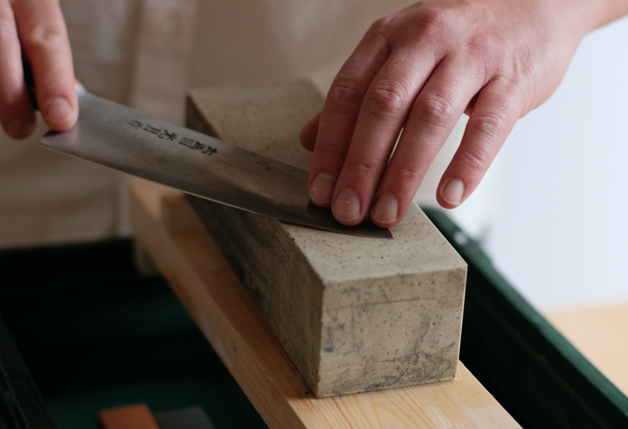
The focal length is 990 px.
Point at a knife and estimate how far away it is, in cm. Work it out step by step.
Position in the image: (194, 163)
Endpoints: (34, 103), (390, 234)
Size in the image = sqrt((390 - 34)^2 + (234 - 103)^2) = 379 px
Real size ≈ 17.7 cm
Distance = focal length * real size / size in the image = 990 * 17.7 / 379 = 46.2 cm
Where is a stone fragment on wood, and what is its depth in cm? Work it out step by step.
Position in the image: (332, 272)
Endpoints: (199, 91), (423, 382)
Size in the image = sqrt((423 - 199)^2 + (382 - 91)^2) = 367 px
Real size ≈ 15.8 cm
Distance = focal length * real size / size in the image = 990 * 15.8 / 367 = 42.6 cm
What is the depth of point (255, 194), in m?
0.450
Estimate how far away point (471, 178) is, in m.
0.456
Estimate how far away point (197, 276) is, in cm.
50.6
